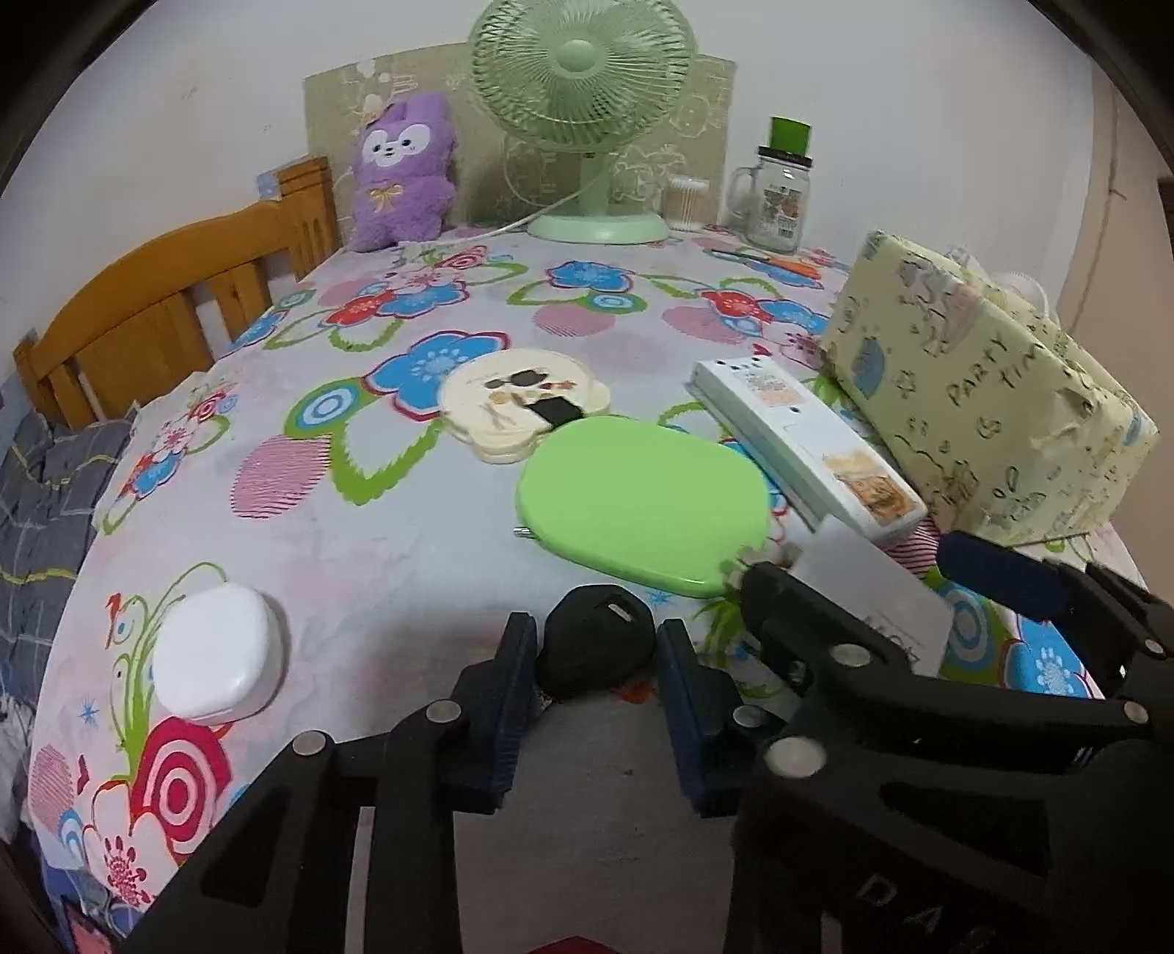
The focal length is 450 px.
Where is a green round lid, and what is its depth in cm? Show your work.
Location: (637, 501)
Endpoints: (526, 466), (763, 540)
Size in pixels = √((763 - 526)² + (540 - 466)²) = 248 px
Real size ≈ 8.9 cm
Depth = focal length · real size / size in pixels = 450 · 8.9 / 248 = 16.1 cm
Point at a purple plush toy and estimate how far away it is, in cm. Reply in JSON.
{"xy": [405, 194], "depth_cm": 39.5}
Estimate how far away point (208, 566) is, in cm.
13.6
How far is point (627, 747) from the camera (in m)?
0.11
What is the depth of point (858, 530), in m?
0.14
